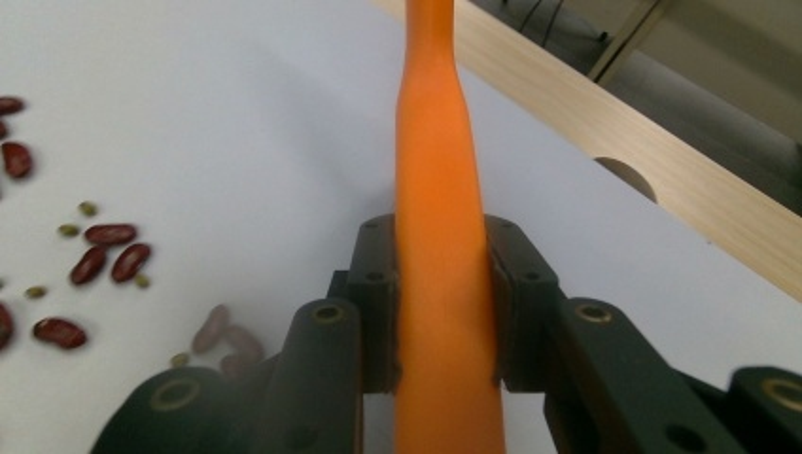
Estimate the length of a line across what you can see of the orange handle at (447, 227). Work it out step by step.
True span ≈ 1.9 cm
Edge pixels: (396, 227), (483, 227)
Apparent span = 483 - 396 = 87 px
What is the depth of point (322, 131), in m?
0.195
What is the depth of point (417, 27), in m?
0.097
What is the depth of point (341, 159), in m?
0.188
